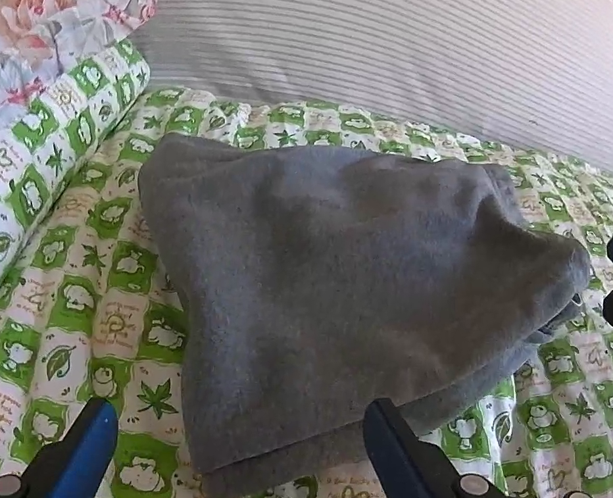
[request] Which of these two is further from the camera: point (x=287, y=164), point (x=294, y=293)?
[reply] point (x=287, y=164)
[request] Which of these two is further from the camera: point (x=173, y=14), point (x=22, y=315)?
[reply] point (x=173, y=14)
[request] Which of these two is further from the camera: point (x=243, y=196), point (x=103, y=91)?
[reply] point (x=103, y=91)
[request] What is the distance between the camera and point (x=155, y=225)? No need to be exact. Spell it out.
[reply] two hundred thirty-six millimetres
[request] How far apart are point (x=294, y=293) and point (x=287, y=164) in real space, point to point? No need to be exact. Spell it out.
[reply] one hundred two millimetres
